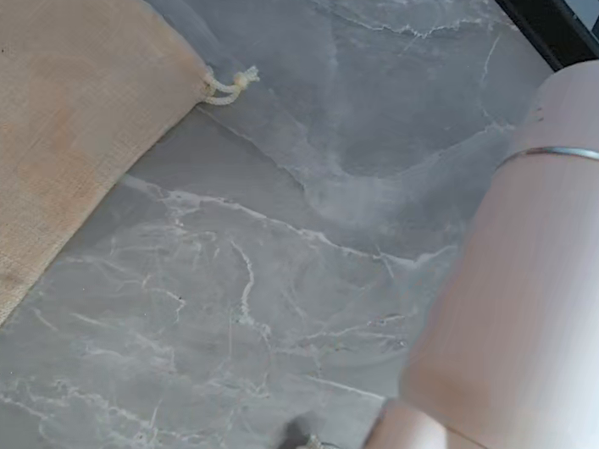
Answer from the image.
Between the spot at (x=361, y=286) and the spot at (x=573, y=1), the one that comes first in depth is the spot at (x=361, y=286).
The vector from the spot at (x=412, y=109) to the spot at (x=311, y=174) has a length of nine centimetres.
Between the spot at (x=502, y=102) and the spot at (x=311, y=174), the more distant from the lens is the spot at (x=502, y=102).
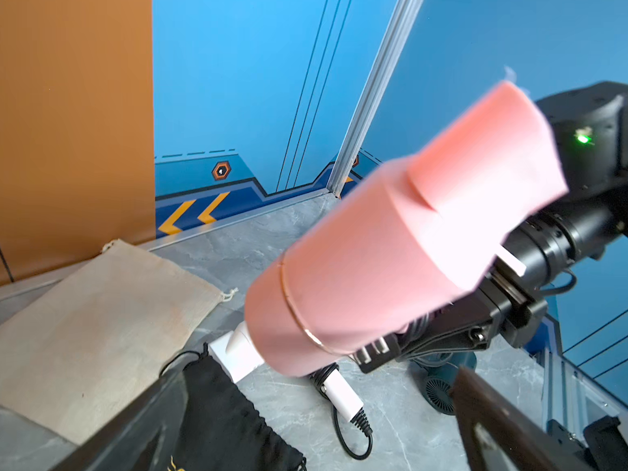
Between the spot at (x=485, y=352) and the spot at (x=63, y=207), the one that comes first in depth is the spot at (x=63, y=207).
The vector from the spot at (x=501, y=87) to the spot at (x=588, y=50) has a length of seventy centimetres.
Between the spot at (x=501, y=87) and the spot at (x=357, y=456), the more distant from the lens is the spot at (x=357, y=456).
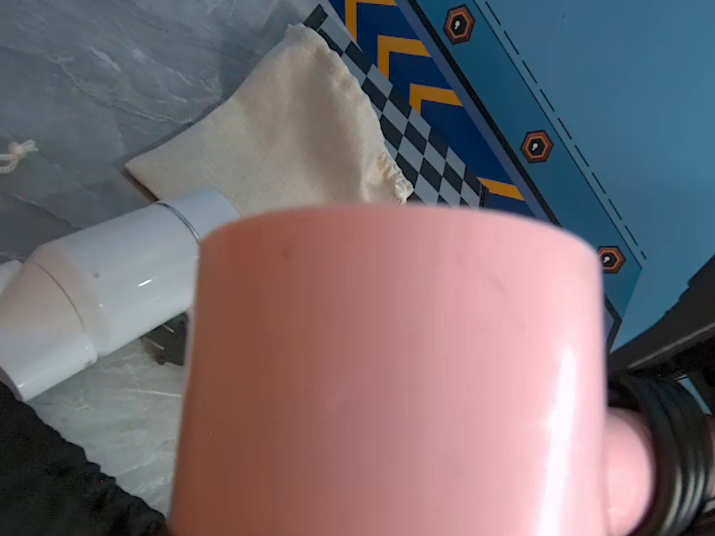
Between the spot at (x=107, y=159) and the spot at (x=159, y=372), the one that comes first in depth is the spot at (x=159, y=372).
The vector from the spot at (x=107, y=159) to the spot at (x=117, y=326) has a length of sixteen centimetres.
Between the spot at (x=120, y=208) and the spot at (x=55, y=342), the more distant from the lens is the spot at (x=120, y=208).
